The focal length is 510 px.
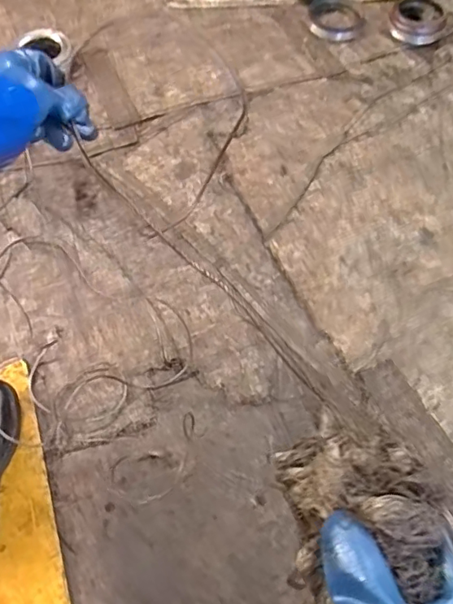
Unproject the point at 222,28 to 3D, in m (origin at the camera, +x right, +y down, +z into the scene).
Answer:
(-0.011, -0.745, 1.352)

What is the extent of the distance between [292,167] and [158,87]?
1.274 ft

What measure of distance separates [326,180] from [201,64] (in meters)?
0.47

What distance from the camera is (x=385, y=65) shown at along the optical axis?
1.30 m

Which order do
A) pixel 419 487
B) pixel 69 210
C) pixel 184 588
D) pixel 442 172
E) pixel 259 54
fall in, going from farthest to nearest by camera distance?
1. pixel 259 54
2. pixel 442 172
3. pixel 69 210
4. pixel 184 588
5. pixel 419 487

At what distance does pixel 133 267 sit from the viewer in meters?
0.98

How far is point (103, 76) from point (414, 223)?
2.654 ft

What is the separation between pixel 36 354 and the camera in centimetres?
88.0

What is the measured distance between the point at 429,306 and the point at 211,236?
444mm

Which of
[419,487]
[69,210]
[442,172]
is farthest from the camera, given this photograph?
[442,172]

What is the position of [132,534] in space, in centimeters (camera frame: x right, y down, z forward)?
(-14.0, 34.6, 76.7)

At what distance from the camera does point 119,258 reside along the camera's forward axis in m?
0.99

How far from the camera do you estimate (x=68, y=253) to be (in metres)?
0.99

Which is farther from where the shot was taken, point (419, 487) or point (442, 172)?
point (442, 172)

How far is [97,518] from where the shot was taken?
77.7cm

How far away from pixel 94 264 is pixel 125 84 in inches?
20.08

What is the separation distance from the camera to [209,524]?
79.2 cm

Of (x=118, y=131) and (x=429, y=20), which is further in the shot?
(x=429, y=20)

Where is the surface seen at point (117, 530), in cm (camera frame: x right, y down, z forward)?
(-16.4, 34.2, 77.0)

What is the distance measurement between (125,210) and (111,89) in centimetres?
36.9

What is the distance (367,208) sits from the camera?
108.3cm

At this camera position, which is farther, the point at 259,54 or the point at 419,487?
the point at 259,54

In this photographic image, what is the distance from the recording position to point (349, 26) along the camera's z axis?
4.385ft
